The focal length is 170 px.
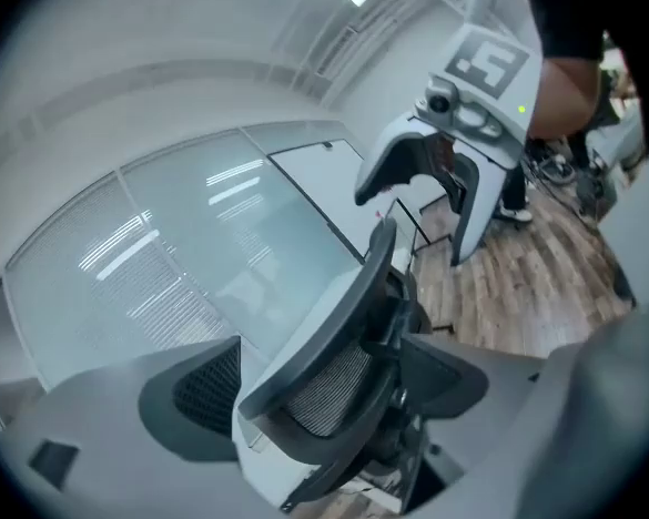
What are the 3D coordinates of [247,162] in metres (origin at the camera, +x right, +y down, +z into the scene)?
(-0.613, -0.777, 1.154)

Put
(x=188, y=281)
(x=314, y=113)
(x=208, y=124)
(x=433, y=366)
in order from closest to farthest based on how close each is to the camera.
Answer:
(x=433, y=366) < (x=188, y=281) < (x=208, y=124) < (x=314, y=113)

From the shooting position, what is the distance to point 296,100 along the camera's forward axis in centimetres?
190.6

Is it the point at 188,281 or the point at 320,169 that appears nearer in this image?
the point at 188,281

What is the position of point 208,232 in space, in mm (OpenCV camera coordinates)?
(-685, -157, 860)

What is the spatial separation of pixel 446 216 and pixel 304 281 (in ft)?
7.43

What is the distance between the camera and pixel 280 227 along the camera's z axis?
114.7cm

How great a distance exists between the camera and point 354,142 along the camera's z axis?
2.39m

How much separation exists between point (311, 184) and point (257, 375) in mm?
1148

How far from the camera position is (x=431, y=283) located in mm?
1524

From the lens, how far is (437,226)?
82.73 inches

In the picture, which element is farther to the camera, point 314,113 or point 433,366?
point 314,113

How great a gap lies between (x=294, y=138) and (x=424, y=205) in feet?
8.10

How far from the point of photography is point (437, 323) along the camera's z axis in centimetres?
112.5

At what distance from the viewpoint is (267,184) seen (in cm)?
120.0

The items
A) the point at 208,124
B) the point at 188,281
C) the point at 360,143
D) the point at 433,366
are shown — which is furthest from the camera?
the point at 360,143

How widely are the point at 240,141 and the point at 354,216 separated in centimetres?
118.0

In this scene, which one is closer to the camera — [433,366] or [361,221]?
[433,366]

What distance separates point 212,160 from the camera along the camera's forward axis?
98.2 cm

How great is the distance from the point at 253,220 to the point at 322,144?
86.2 centimetres

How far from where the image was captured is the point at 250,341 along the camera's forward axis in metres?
0.81

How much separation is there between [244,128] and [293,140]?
527mm

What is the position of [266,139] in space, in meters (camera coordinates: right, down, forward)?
(-0.550, -1.149, 1.337)
